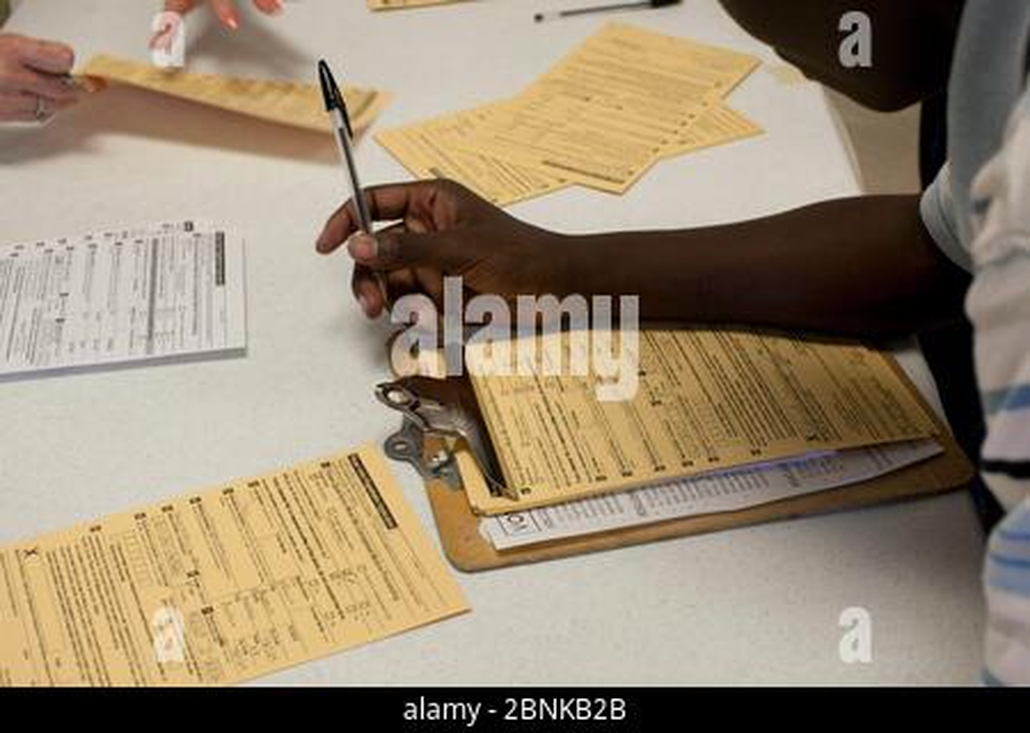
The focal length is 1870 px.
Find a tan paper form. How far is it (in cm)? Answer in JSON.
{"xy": [683, 413], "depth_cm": 100.9}
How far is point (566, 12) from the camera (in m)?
1.424
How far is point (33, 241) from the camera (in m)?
1.164
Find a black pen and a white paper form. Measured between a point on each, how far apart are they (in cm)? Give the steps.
Black pen: pixel (349, 156), depth ~ 104.5 cm
White paper form: pixel (703, 495), depth ~ 97.2 cm
Gap in the image plane ~ 26.5 cm
Depth gap = 104.5 - 97.2 = 7.3 cm
Distance = sqrt(gap in the image plane**2 + depth gap**2) = sqrt(26.5**2 + 7.3**2) = 27.5 cm
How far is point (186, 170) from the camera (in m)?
1.245
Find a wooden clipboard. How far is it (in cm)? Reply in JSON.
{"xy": [786, 509], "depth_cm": 96.6}
